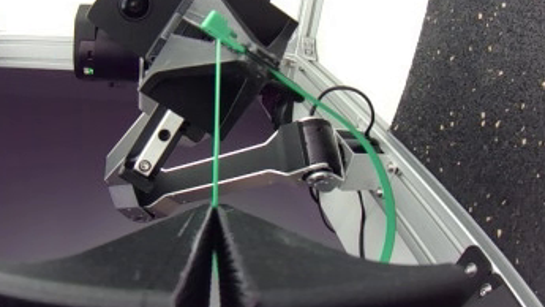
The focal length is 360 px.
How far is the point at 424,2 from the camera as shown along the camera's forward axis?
425 mm

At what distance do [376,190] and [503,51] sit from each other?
0.806 feet

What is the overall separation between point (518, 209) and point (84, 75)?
1.305 feet

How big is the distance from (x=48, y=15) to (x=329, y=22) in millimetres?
597

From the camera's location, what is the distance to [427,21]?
409 millimetres

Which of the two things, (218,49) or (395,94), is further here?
(395,94)

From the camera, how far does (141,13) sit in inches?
7.08

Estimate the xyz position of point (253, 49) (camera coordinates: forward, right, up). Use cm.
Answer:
(10.0, -0.5, 2.9)

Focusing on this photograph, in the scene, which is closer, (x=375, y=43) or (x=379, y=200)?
(x=379, y=200)

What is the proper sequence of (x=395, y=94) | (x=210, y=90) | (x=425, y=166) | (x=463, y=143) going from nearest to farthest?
(x=210, y=90), (x=463, y=143), (x=425, y=166), (x=395, y=94)

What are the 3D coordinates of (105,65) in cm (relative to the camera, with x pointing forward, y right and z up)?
(23.2, -11.9, 6.2)

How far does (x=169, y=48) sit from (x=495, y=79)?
1.070 feet

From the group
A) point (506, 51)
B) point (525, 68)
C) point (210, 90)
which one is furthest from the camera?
point (506, 51)

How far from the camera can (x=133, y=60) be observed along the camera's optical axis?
0.769ft

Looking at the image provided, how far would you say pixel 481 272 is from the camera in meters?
0.29

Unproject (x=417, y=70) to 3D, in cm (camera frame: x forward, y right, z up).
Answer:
(43.6, 19.3, 10.3)

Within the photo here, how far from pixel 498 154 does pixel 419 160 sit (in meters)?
0.13

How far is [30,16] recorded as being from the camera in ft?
1.96

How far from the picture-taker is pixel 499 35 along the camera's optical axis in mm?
303

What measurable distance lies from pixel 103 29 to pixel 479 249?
1.193 feet

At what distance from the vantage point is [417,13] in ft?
1.45

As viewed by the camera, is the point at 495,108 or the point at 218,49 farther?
the point at 495,108

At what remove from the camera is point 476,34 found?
33.5cm
